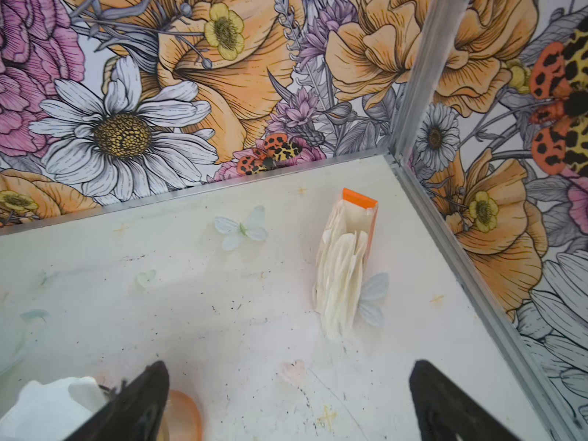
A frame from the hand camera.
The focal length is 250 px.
The orange holder at [343, 275] from pixel [202, 31], distance (millimetres)?
386 mm.
Seen from the camera, which is farther off, the orange holder at [343, 275] or pixel [202, 31]?
Pixel [202, 31].
Checking: how far is pixel [258, 379] from my camera right now (millimetres)?
333 mm.
Can you see whether pixel [56, 300] or pixel [541, 173] is farther from the camera?
Pixel [56, 300].
Does pixel [39, 175] appear deeper in the image than pixel [450, 369]? (yes/no)
Yes.
Pixel [283, 377] is how far from the camera (millimetres)?
333 mm.
